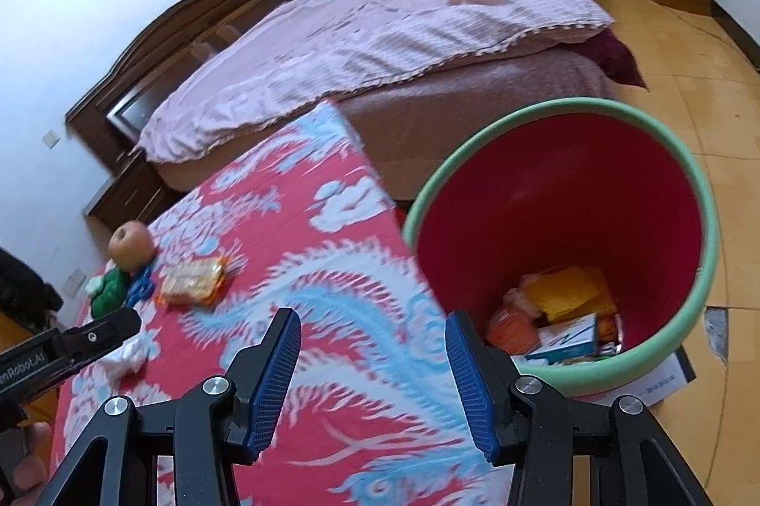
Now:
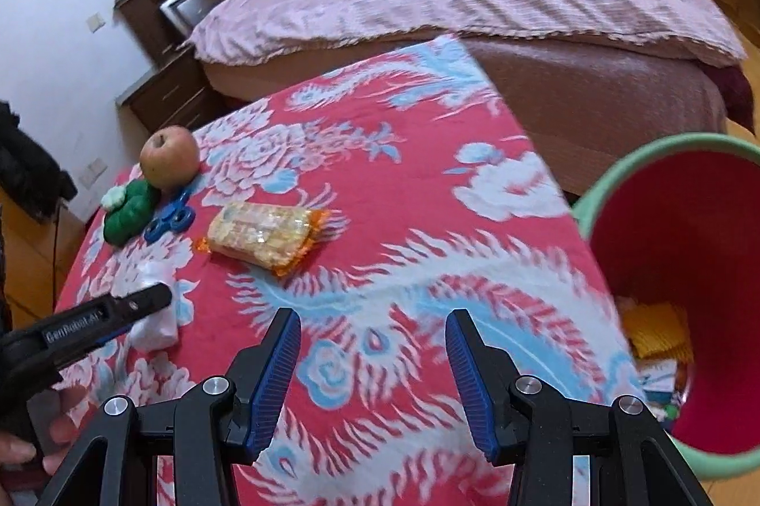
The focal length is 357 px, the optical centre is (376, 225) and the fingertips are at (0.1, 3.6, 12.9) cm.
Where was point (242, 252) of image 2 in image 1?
[183, 296]
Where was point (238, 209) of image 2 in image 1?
[178, 269]
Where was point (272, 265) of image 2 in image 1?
[200, 299]
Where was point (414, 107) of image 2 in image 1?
[292, 168]
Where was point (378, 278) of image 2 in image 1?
[263, 289]
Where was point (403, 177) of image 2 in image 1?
[281, 221]
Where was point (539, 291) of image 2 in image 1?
[358, 268]
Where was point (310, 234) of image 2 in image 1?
[222, 273]
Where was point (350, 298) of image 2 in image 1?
[248, 307]
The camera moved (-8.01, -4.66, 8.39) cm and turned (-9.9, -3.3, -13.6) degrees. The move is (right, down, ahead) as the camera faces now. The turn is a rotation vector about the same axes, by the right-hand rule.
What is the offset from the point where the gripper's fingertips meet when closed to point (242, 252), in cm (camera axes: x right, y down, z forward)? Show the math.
In image 1: (183, 296)
Lens distortion: large, but it has little effect on this depth
With the camera's turn undone = (183, 296) rotated by (9.9, 3.3, 13.6) degrees = (206, 190)
Disparity in y = 190 - 252 = -62 px
Pixels from centre = 190 - 225 = -35 px
Depth = (focal length * move down - pixels from centre * move ahead) / disparity = (357 * (-4.66) - (-35) * 8.39) / (-62) = (-1663.62 - (-293.65)) / (-62) = -1369.97 / (-62) = 22.1 cm
Right of the camera: about -8.7 cm
Down from the camera: about 1.8 cm
Offset = (right, down, depth) - fingertips = (-8.7, 1.8, 22.1) - (0.1, 3.6, 12.9) = (-8.8, -1.8, 9.2) cm
If I closed now, would that point be between the fingertips? no
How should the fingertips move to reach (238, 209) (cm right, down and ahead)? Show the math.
In image 1: (178, 269)
Lens distortion: large, but it has little effect on this depth
With the camera's turn undone = (178, 269) rotated by (9.9, 3.3, 13.6) degrees = (206, 163)
Disparity in y = 163 - 209 = -46 px
Pixels from centre = 163 - 225 = -62 px
Depth = (focal length * move down - pixels from centre * move ahead) / disparity = (357 * (-4.66) - (-62) * 8.39) / (-46) = (-1663.62 - (-520.18)) / (-46) = -1143.44 / (-46) = 24.9 cm
Right of the camera: about -10.2 cm
Down from the camera: about -1.2 cm
Offset = (right, down, depth) - fingertips = (-10.2, -1.2, 24.9) - (0.1, 3.6, 12.9) = (-10.3, -4.8, 12.0) cm
If I closed now, would that point be between the fingertips? no
